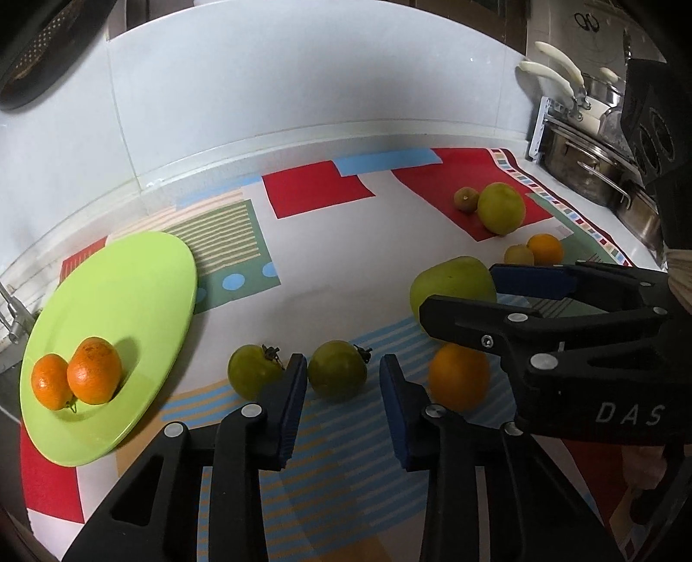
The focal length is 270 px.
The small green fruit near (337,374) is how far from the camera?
approximately 11.5 cm
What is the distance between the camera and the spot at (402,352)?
approximately 14.6 cm
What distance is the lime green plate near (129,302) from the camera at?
approximately 16.4 cm
